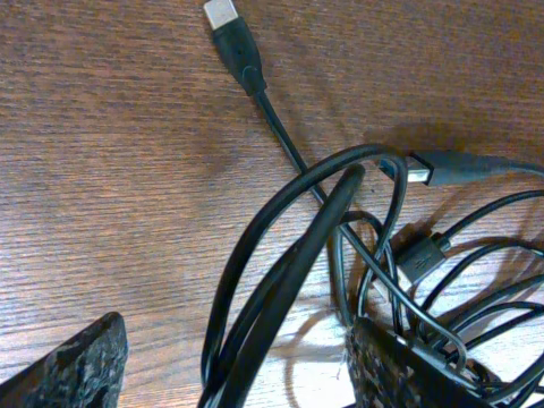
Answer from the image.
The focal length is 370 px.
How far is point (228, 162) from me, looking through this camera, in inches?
5 inches
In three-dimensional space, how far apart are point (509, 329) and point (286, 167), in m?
0.14 metres
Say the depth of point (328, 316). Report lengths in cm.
16 centimetres
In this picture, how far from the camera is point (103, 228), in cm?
12 centimetres
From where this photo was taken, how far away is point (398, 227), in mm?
153 millimetres
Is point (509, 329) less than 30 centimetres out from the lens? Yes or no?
yes
